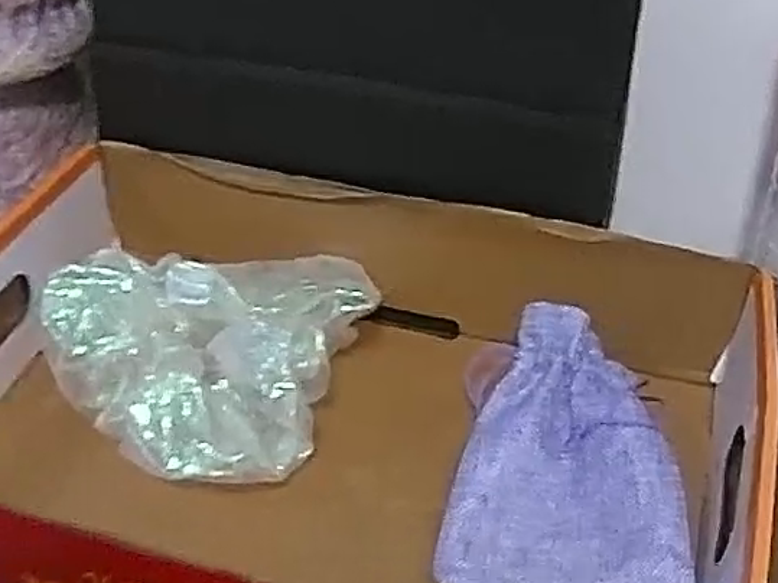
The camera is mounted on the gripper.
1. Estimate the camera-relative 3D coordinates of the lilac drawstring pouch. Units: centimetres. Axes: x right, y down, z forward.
7.2, 4.5, 42.2
